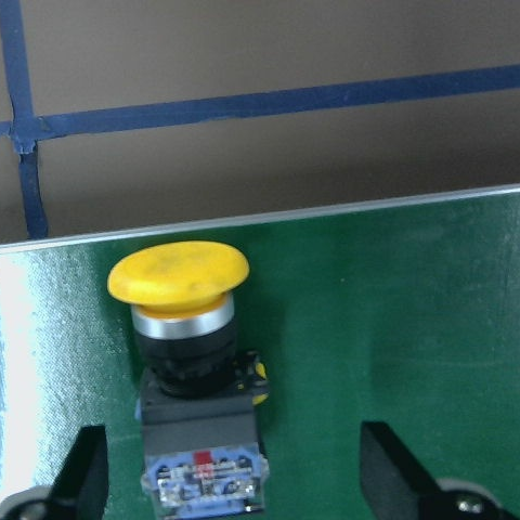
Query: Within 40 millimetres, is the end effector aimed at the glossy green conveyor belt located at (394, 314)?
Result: No.
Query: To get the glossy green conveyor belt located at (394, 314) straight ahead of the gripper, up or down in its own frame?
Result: up
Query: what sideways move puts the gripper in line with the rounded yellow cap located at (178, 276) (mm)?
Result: 17 left
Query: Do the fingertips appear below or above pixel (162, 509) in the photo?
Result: Above.
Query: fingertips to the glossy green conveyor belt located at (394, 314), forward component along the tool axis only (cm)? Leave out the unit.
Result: 0.8
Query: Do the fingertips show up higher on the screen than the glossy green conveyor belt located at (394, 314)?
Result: No.
